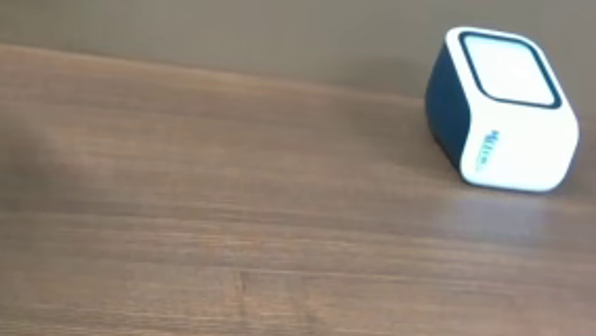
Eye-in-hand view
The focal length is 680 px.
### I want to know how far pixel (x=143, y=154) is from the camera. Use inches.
18.8 inches

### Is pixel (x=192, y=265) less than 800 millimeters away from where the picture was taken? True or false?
True

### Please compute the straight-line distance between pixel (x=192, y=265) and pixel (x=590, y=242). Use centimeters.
29.8 centimeters

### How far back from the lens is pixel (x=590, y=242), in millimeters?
522 millimeters

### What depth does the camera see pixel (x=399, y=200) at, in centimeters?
50.9 centimeters

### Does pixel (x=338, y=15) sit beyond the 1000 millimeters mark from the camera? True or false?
False

